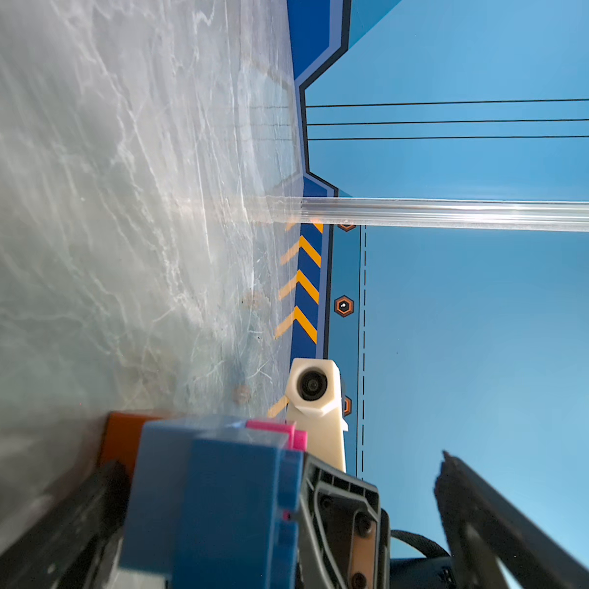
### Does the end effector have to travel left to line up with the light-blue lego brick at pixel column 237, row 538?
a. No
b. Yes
b

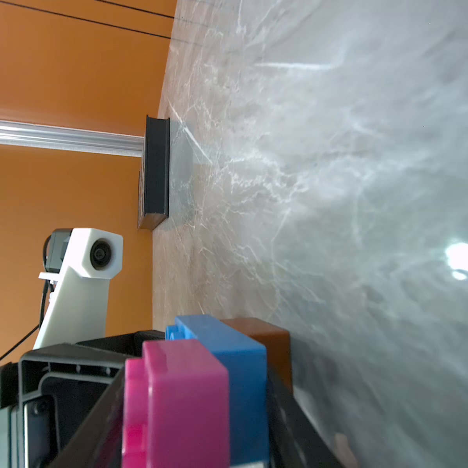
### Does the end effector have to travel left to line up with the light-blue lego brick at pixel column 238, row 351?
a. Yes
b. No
b

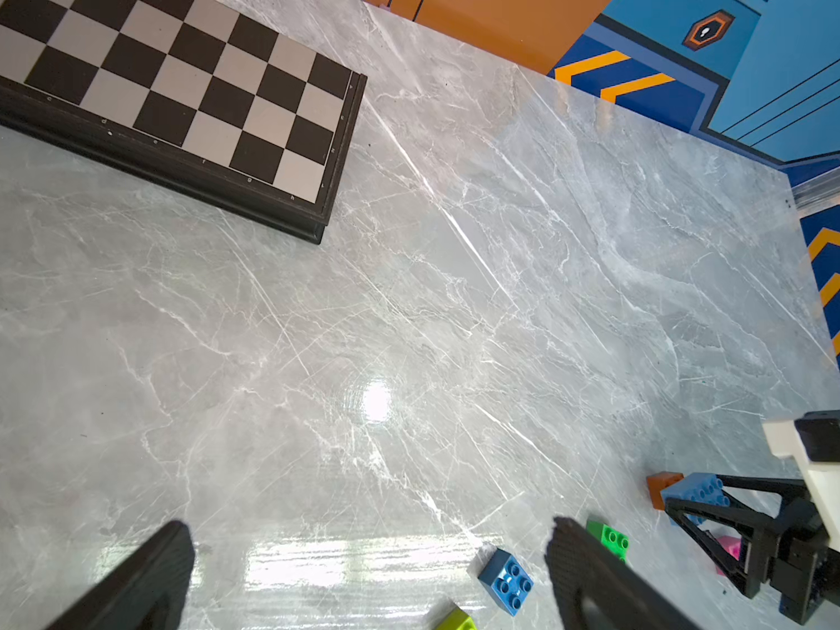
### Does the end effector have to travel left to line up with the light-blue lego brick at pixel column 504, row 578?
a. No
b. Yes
a

